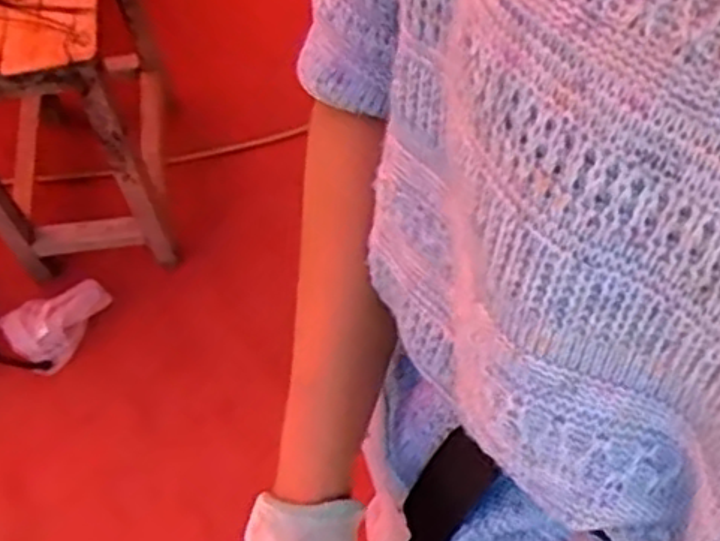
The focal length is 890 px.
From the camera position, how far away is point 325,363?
35.6cm

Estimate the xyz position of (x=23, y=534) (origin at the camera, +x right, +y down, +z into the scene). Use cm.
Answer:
(-47.3, 37.0, 125.2)

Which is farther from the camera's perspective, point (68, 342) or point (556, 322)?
point (68, 342)

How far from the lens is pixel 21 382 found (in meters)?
1.368

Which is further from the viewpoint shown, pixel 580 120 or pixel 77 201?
pixel 77 201

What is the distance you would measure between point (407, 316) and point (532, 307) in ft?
0.340

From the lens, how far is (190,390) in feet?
4.332

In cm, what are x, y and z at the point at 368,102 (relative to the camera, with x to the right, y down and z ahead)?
(0.3, -6.5, 34.5)

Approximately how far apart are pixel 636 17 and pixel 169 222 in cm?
133.1

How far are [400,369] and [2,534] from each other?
105.4 centimetres

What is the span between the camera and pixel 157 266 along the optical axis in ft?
4.688

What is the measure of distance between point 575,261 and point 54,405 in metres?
1.261

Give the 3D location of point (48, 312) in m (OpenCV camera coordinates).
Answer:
(-0.481, 0.065, 1.378)

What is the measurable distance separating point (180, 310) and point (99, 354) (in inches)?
5.48

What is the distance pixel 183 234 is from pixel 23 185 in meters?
0.286

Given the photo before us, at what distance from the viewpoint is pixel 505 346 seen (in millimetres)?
236

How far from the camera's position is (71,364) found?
4.514 ft

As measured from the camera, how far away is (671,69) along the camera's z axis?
6.75 inches

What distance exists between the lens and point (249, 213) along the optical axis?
1475 millimetres

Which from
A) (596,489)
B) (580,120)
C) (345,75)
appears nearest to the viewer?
(580,120)

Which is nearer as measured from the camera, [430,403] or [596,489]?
[596,489]

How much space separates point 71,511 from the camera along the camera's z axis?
1261 millimetres

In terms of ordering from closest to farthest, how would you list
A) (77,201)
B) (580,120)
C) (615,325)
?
(580,120) < (615,325) < (77,201)
